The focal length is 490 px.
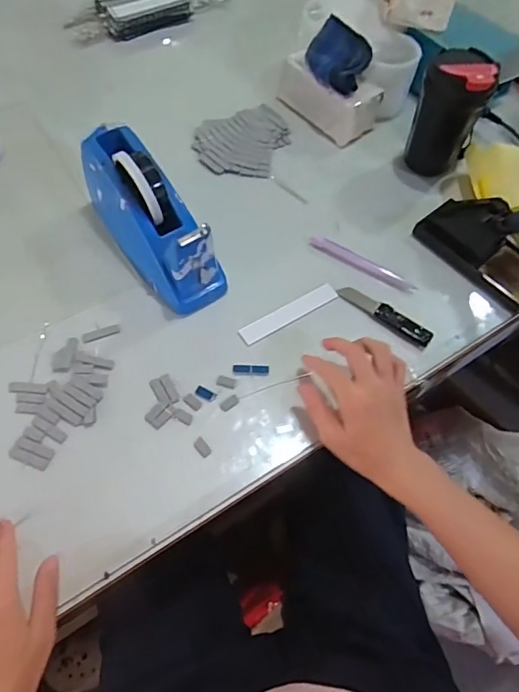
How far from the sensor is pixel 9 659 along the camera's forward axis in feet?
1.177

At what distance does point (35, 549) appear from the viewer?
0.433 meters

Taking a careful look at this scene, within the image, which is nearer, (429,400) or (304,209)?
(304,209)

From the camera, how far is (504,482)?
36.75 inches

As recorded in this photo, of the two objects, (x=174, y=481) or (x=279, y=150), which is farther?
(x=279, y=150)

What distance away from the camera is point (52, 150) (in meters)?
0.672

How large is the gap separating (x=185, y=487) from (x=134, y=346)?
162 mm

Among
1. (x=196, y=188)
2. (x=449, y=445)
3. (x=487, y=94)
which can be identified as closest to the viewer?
(x=487, y=94)

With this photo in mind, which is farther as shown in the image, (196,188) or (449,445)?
(449,445)

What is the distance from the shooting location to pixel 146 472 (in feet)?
1.568

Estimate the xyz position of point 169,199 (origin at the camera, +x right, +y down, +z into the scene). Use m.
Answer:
(-0.099, -0.161, 0.538)

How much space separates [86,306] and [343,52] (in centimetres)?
48.2

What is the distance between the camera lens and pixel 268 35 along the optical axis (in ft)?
2.748

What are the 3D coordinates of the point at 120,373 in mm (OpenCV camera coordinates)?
(-146, 29, 517)

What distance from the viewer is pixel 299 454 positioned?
1.607 ft

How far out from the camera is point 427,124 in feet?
2.044

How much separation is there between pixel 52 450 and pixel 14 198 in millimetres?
343

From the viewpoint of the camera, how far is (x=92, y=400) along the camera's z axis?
50.0 centimetres

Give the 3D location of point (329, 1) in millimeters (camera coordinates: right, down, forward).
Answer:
(102, -506, 718)

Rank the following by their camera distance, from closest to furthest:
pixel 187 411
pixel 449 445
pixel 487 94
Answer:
pixel 187 411, pixel 487 94, pixel 449 445

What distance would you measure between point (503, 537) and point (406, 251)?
35.0 centimetres

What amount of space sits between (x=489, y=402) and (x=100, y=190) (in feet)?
4.355

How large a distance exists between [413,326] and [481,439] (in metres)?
0.498
